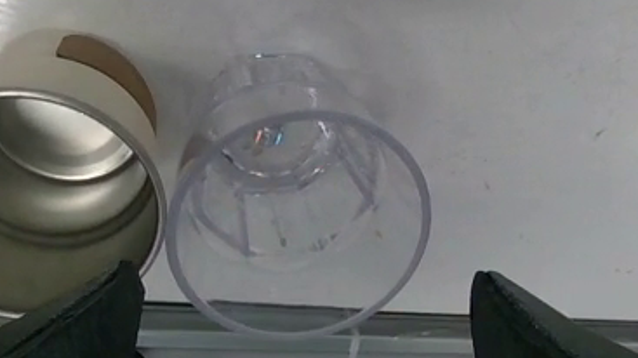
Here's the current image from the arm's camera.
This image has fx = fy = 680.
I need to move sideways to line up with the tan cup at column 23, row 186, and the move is 11.6 centimetres to the left.
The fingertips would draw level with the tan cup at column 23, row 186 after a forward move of 9.1 centimetres.
